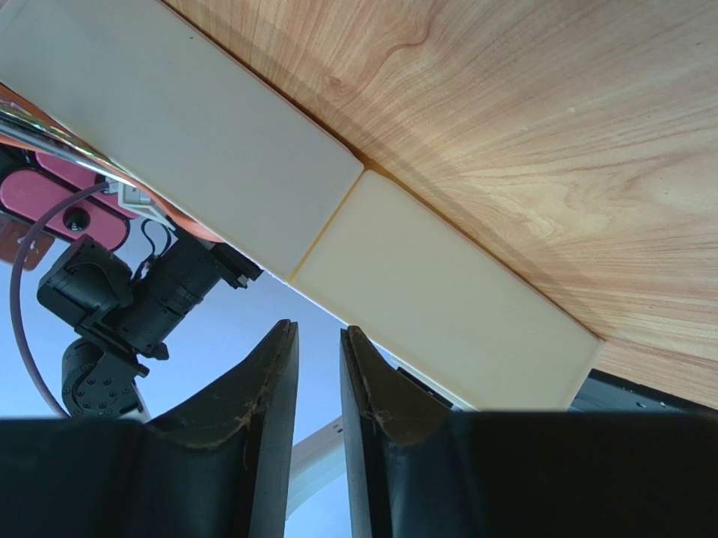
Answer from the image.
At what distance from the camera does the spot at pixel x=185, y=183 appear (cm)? About 21.8 centimetres from the camera.
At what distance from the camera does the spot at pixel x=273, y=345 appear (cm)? About 11.3 centimetres from the camera.
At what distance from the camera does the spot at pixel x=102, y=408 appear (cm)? About 42.1 centimetres from the camera.
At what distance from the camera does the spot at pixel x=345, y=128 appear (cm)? About 22.3 centimetres from the camera.
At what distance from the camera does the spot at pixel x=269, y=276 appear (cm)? About 92.6 centimetres from the camera.
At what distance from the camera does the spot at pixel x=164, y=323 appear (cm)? About 44.3 centimetres from the camera.
